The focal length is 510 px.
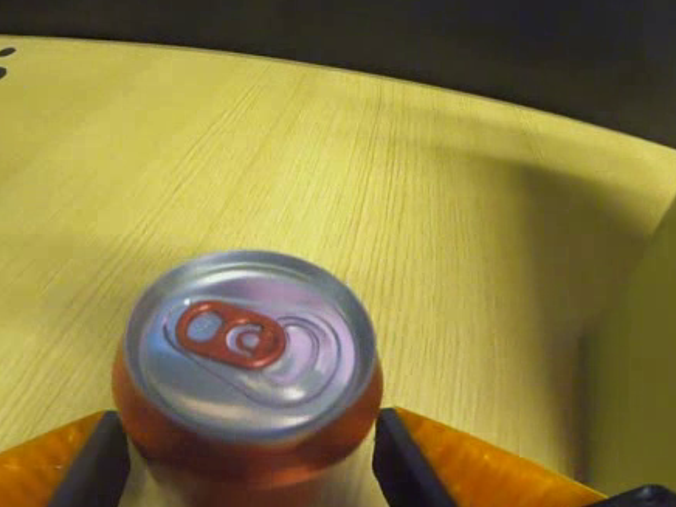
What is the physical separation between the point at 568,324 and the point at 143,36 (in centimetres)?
52.9

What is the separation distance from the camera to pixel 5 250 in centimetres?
24.6

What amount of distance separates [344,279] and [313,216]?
0.060 metres

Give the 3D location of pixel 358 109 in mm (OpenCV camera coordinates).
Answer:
(22, -147, 435)

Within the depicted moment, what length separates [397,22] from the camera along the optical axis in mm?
420

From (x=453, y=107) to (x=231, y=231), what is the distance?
29.1cm

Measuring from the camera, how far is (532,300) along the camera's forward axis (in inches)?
11.17

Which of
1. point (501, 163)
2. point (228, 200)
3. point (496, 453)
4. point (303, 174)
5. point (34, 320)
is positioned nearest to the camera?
point (496, 453)

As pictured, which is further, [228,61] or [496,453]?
[228,61]

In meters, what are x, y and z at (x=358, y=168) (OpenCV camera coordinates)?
(0.017, -0.070, 0.362)

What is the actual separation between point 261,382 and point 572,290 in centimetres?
26.1

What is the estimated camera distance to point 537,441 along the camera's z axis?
0.211 metres

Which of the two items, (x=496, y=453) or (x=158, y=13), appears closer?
(x=496, y=453)

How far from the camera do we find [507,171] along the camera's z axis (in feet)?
1.280

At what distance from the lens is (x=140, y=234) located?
0.905ft

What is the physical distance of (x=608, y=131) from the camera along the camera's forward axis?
49.0 centimetres

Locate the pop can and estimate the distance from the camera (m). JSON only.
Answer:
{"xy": [250, 383], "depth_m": 0.092}

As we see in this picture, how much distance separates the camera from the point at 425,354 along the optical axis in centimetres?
24.3
